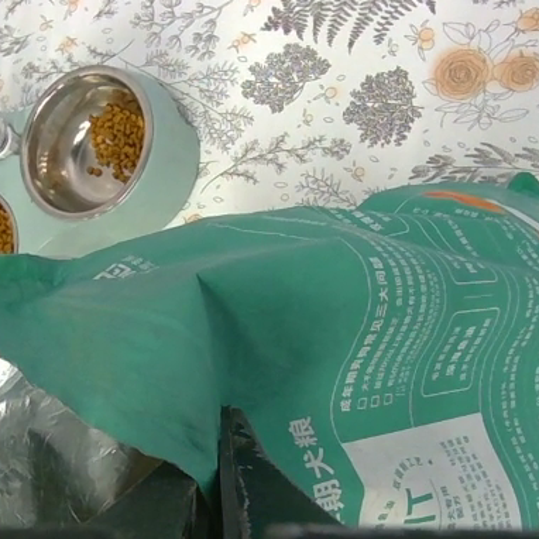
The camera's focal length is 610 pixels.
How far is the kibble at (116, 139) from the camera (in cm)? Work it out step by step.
True size ≈ 7.0 cm
Edges: (115, 176), (119, 96)
Apparent size = √((119 − 115)² + (176 − 96)²) = 80 px
Distance from the camera = focal length × true size / apparent size = 610 × 7.0 / 80 = 53.4 cm
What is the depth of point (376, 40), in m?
0.481
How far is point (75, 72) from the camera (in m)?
0.522
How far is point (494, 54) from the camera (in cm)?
44.6
